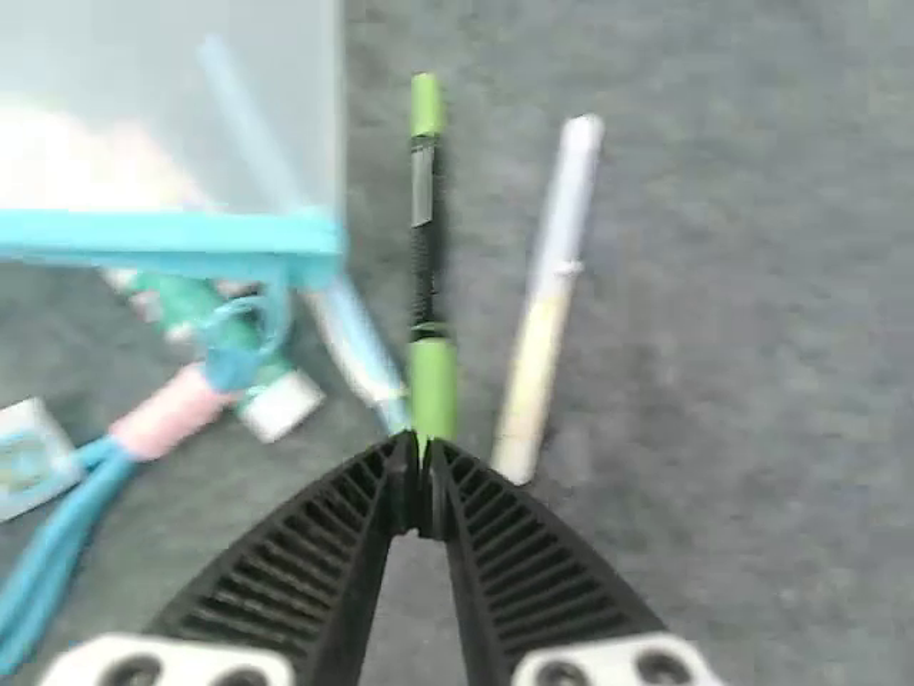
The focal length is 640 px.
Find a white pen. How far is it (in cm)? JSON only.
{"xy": [550, 286], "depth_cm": 22.8}
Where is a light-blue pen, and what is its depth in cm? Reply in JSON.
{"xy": [357, 352], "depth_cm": 20.5}
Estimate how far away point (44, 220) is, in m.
0.156
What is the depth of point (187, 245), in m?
0.161
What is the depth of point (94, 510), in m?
0.176
